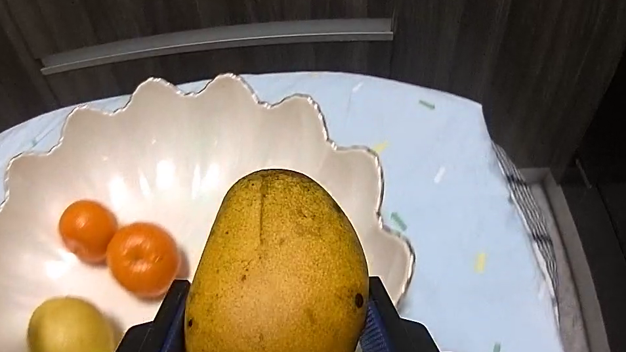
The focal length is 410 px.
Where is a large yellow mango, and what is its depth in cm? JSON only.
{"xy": [275, 297], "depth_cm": 9.1}
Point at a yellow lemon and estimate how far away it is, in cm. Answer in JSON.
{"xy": [69, 335], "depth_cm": 18.6}
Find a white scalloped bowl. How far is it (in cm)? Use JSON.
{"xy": [164, 136], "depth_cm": 29.0}
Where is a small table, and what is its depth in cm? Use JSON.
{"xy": [453, 202], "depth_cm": 26.4}
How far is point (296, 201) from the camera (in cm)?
10.7
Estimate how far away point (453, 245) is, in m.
0.24
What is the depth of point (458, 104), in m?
0.31
